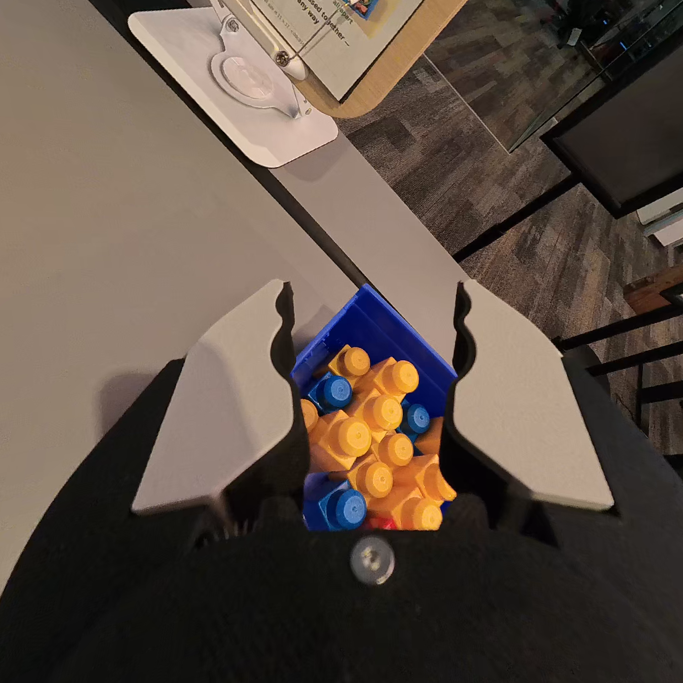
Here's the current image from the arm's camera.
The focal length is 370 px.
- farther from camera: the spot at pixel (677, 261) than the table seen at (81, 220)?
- Yep.
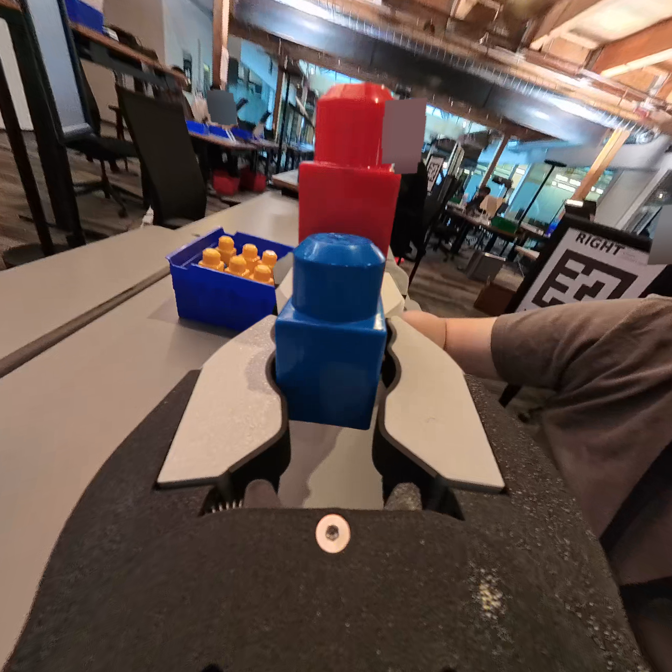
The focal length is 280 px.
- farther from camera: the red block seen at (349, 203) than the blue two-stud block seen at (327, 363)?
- Yep.
